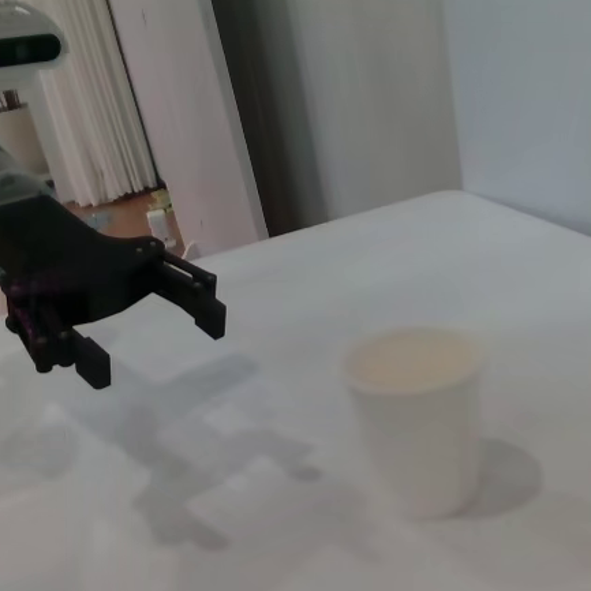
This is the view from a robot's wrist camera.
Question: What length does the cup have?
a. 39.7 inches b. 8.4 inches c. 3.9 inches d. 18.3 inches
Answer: c

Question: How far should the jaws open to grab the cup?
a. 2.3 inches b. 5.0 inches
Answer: a

